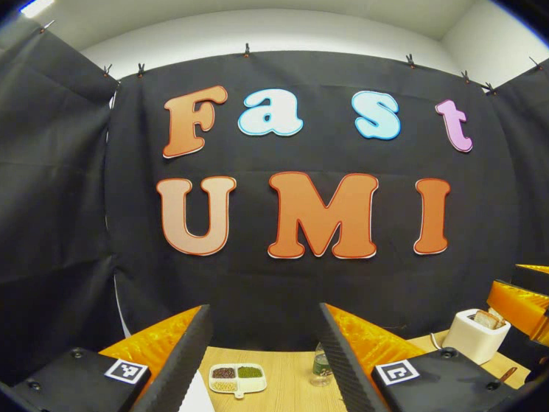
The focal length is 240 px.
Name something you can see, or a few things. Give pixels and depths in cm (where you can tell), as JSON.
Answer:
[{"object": "white toaster", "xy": [476, 334]}, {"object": "bench", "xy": [278, 410]}, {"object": "small divided dish", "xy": [237, 379], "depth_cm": 47.1}, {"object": "little clear bottle", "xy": [321, 367]}]

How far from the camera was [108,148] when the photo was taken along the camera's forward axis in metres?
0.906

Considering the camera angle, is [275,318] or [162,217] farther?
[162,217]

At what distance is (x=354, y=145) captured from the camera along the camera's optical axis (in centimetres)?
75.5

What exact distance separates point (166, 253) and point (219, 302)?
30.5 cm

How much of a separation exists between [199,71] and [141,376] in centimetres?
119.4

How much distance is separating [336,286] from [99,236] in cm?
100.3

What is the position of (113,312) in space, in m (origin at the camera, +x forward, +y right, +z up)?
(0.844, -0.783, -0.591)

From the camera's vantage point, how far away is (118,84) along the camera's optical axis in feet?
3.045

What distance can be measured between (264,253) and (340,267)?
0.258m

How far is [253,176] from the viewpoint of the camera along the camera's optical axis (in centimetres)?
80.2

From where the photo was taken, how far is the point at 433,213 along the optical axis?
67.4cm

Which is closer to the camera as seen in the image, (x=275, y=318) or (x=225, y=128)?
(x=275, y=318)

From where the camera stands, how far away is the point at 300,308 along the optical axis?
723 mm

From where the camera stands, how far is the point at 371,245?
0.702 m

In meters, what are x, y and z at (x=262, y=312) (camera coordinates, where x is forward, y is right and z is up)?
(0.746, -0.038, -0.424)

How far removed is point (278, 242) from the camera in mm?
759

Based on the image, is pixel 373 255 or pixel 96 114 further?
pixel 96 114
